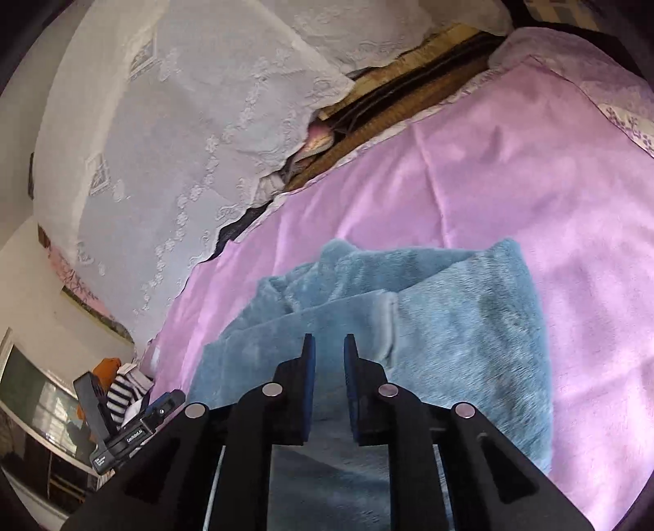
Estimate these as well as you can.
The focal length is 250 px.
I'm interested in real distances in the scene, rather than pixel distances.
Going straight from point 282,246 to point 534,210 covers 0.346m.
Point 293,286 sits 0.265m from the camera.
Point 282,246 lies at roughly 0.396m from the camera.
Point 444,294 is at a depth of 0.142m.
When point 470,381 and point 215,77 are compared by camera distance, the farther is point 215,77.
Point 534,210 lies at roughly 0.140m from the camera.
